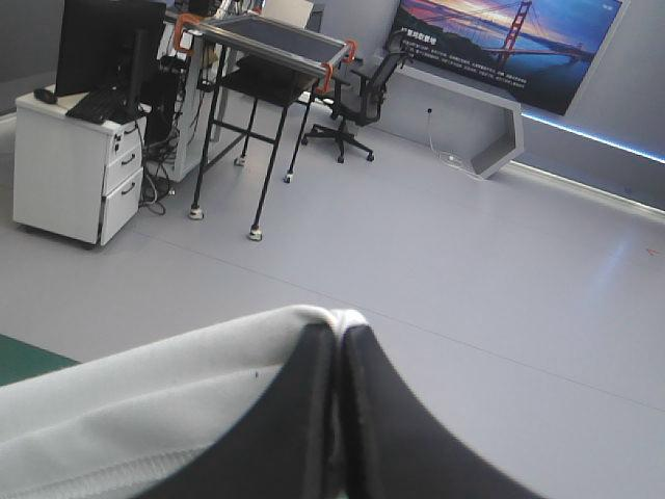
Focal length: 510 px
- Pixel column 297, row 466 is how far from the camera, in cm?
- Approx. 6.6 centimetres
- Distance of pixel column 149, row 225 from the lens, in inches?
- Approx. 101.6 inches
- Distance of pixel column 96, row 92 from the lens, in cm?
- Approx. 212.2 centimetres
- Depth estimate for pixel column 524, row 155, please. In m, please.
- Approx. 4.565 metres
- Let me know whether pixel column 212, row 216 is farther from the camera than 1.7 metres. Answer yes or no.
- Yes
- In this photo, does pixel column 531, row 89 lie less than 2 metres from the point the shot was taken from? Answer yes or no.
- No
